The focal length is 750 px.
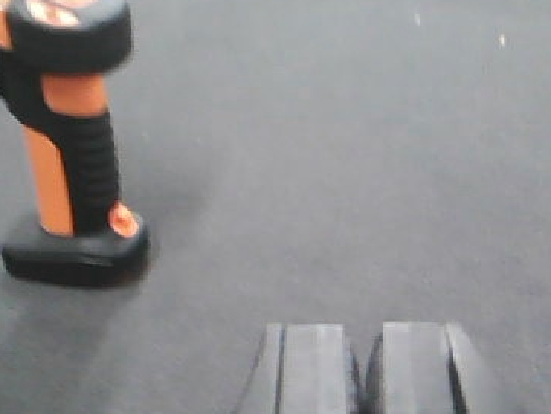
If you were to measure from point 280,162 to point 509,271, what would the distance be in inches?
7.26

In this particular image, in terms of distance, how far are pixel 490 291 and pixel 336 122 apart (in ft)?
0.705

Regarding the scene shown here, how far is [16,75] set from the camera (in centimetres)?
37.1

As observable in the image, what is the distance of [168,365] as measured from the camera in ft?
1.271

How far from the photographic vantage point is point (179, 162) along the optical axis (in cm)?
54.5

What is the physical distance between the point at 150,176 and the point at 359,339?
20.5cm

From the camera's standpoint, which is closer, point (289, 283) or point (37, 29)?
point (37, 29)

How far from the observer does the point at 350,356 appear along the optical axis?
4.08 inches

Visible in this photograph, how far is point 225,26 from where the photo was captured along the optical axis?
0.748m

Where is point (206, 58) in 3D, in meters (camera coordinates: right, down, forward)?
(-0.062, -0.134, 0.689)

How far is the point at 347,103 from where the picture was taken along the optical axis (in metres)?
0.622

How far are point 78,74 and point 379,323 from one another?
0.199 meters

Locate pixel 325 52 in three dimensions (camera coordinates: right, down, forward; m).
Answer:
(0.046, -0.144, 0.703)

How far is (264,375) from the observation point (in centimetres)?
9.9

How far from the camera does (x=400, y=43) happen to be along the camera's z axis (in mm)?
725

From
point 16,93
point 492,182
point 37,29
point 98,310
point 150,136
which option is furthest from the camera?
point 150,136

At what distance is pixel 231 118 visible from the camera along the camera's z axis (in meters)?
0.598

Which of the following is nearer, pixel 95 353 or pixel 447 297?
pixel 95 353

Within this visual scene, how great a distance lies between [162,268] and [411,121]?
250 millimetres

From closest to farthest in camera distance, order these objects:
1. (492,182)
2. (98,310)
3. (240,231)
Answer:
(98,310), (240,231), (492,182)

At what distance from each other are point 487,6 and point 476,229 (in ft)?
1.359

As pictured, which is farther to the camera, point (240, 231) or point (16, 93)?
point (240, 231)

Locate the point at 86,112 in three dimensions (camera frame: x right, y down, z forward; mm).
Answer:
(-92, -47, 383)
